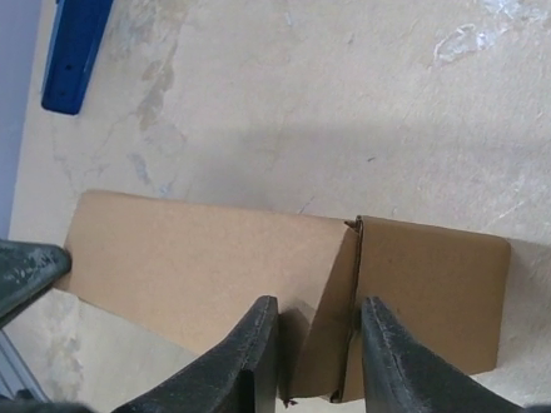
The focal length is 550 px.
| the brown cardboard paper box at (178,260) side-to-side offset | 0.050 m left. |
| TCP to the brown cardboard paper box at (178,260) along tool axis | 0.034 m. |
